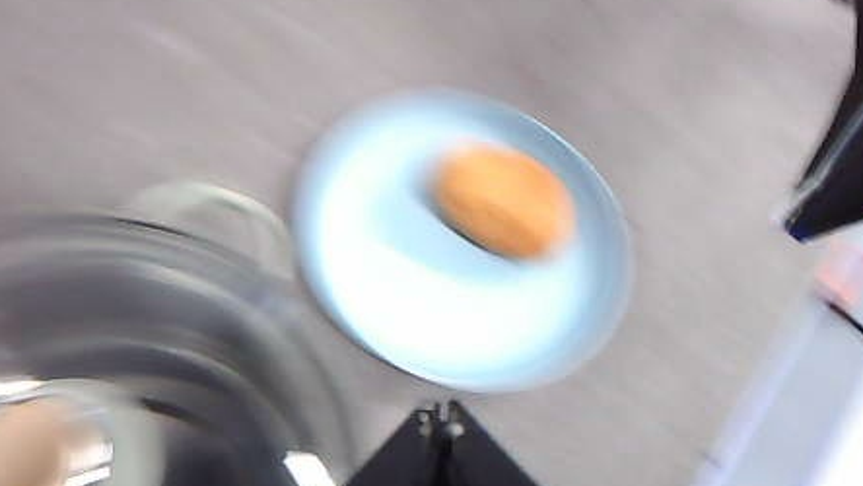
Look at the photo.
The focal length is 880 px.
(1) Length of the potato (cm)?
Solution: I'd put the potato at 9.5 cm.
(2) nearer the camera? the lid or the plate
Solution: The lid is nearer the lens.
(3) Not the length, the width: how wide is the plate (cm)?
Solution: Close to 22.0 cm.
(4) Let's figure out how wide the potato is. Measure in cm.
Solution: I'd say 6.3 cm.
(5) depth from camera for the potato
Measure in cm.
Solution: I'd say 53.3 cm.
